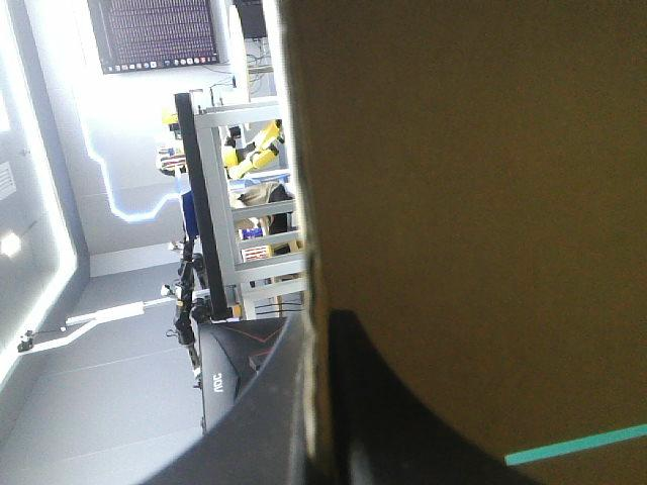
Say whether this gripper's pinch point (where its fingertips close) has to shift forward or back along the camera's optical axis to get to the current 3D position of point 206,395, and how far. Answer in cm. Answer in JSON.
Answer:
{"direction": "forward", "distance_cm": 158.0}

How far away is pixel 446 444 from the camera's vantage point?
67 mm

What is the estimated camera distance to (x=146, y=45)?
540.3cm

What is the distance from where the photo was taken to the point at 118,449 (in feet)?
11.680

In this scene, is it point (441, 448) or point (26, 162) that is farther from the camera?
point (26, 162)

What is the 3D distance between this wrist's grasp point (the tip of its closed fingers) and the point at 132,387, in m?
4.445

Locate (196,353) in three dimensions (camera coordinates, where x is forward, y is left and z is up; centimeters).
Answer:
(212.7, 52.0, -57.5)

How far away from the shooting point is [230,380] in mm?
1742

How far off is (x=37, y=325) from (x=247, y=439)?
5.457 m

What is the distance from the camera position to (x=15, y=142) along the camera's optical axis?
188.11 inches

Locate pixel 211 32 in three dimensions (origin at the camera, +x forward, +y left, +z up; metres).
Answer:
(5.553, 1.188, 2.045)

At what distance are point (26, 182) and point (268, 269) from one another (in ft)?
12.149

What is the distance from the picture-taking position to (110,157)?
5448 mm

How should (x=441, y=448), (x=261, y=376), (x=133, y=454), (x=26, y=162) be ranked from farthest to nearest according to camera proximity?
(x=26, y=162) → (x=133, y=454) → (x=261, y=376) → (x=441, y=448)

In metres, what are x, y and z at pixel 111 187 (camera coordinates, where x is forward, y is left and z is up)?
(5.505, 2.273, 0.332)

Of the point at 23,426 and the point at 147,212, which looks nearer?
the point at 23,426

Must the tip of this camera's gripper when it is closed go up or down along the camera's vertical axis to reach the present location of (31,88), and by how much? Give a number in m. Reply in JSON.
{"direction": "up", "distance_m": 1.293}

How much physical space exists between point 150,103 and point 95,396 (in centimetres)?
303.1

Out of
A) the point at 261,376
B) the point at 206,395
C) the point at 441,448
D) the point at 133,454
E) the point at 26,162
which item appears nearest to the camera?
the point at 441,448

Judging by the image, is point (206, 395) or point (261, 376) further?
point (206, 395)

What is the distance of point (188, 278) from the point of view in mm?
2397

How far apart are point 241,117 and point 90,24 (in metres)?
3.914

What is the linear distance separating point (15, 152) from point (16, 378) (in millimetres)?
2092

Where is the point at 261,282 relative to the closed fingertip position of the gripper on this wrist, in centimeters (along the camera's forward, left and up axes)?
(229.2, 28.2, -28.2)

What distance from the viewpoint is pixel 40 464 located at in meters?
3.515

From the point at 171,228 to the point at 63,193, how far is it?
116.0 cm

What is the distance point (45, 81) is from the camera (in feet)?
16.875
